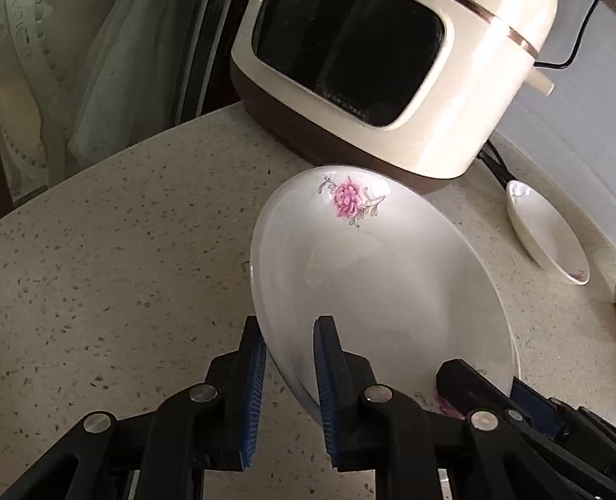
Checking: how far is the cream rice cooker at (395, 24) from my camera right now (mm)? 152
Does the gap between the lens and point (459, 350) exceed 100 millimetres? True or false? true
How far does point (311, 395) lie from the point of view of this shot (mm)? 104
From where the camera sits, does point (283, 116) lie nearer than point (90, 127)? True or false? true
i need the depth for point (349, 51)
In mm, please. 171
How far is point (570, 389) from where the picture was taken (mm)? 218
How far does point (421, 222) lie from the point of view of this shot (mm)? 192
